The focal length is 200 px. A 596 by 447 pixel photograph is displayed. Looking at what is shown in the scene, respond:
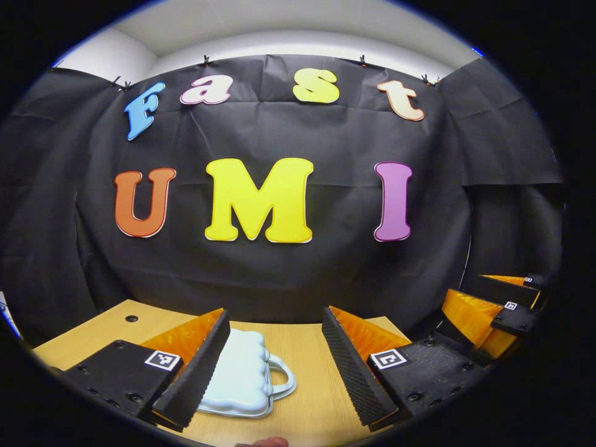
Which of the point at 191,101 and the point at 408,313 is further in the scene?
the point at 408,313

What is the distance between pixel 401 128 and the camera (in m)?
0.606

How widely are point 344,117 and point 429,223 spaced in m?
0.531

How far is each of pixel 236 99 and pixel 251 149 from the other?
0.245 meters

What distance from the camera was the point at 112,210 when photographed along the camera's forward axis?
503 millimetres

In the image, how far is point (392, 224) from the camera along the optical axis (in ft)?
1.990

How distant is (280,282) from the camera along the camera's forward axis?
593 mm

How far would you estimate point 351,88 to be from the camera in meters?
0.576

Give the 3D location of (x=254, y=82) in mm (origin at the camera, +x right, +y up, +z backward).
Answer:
(-143, 591, -536)

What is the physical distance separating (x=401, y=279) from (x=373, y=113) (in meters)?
0.706

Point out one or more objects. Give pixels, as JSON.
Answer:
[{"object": "light wood table", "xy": [313, 410]}, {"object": "white wall", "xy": [282, 43]}, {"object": "closed white suitcase", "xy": [239, 378]}]

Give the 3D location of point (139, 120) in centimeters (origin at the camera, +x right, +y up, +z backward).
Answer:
(-62.9, 48.9, -49.4)

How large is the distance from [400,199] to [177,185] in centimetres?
74.0

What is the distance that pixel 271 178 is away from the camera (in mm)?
566

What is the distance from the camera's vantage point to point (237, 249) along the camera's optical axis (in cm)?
57.1

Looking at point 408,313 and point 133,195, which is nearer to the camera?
point 133,195

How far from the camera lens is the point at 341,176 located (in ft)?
1.940
